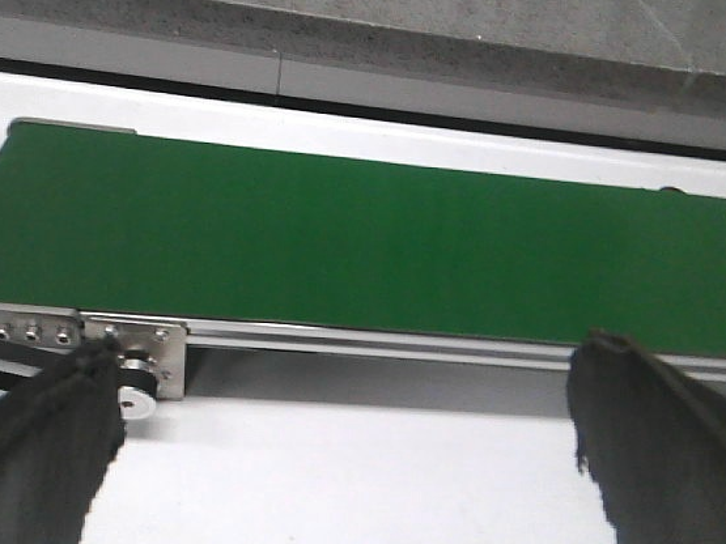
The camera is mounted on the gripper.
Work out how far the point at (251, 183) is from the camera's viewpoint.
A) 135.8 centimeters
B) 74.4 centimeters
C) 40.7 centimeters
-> C
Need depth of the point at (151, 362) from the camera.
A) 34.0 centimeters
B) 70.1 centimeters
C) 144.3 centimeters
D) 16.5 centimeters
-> A
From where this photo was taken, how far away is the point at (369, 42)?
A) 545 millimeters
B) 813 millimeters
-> A
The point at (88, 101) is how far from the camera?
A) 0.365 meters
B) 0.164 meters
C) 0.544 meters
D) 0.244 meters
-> C
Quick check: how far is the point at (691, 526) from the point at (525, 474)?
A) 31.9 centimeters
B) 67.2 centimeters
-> A
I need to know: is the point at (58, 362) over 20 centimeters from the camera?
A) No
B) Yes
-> A
